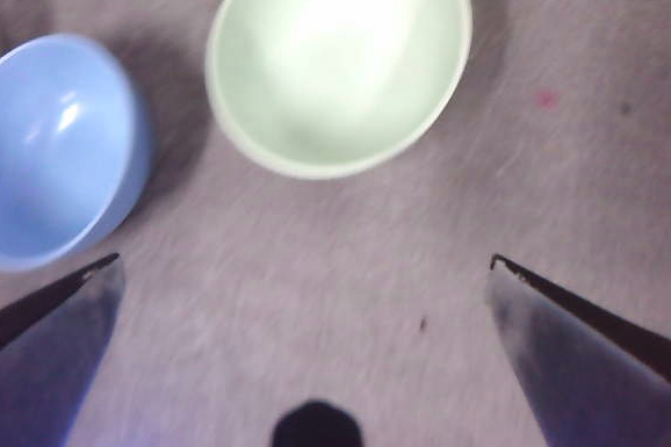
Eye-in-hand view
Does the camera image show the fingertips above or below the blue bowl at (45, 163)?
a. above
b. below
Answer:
b.
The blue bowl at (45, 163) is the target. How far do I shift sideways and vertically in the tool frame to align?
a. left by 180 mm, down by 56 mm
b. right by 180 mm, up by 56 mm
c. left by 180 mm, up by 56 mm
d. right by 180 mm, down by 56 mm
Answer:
a.
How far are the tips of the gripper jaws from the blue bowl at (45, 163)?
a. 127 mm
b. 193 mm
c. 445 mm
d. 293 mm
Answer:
d.
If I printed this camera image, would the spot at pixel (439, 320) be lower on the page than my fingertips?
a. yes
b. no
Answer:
a.
